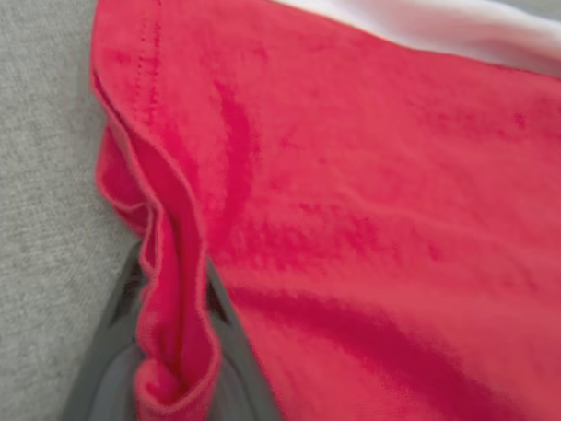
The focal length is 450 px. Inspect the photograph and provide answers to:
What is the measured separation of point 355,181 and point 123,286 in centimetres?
6.6

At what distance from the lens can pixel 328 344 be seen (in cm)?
9.4

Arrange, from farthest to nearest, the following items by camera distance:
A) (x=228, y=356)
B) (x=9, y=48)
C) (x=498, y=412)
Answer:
(x=9, y=48) > (x=498, y=412) > (x=228, y=356)

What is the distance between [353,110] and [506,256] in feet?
0.183

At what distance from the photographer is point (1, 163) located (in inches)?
3.85

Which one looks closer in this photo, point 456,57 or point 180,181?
point 180,181

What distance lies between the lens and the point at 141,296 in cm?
8.1

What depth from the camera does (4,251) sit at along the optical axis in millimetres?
86

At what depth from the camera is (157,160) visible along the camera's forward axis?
0.100m

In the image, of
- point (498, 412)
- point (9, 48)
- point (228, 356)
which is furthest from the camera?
point (9, 48)

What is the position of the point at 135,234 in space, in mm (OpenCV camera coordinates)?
(-33, 6, 100)

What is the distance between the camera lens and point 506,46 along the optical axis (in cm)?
17.9

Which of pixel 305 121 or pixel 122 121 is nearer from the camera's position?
pixel 122 121

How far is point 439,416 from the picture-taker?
0.306 ft

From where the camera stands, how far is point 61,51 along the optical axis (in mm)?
128

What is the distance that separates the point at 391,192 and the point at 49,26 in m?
0.115

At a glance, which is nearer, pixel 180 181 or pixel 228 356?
pixel 228 356

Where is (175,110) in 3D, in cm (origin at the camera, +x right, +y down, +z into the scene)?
(-2.7, -2.7, 11.7)

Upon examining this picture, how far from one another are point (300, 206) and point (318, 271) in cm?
1.7

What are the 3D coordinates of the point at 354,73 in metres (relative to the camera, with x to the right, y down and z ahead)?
(0.023, -0.043, 0.152)

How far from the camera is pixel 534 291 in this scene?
0.117 meters

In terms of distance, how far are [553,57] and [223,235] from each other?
0.146 meters
